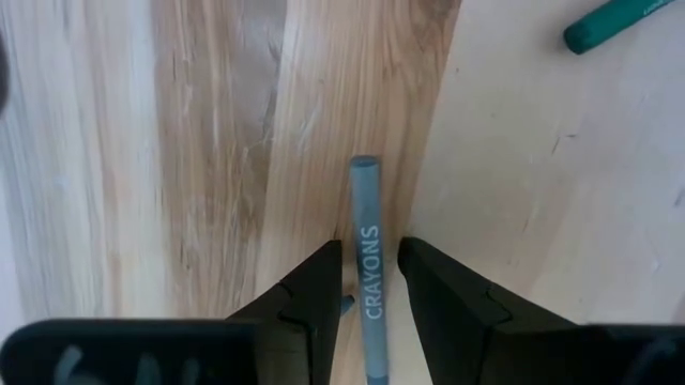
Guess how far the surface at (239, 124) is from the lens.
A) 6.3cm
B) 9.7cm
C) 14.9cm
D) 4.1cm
B)
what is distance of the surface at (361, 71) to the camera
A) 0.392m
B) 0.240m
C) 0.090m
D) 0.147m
C)
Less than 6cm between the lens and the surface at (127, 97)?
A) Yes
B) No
B)
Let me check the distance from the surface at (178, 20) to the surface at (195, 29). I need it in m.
0.005m.
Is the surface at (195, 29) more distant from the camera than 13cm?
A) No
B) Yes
A)
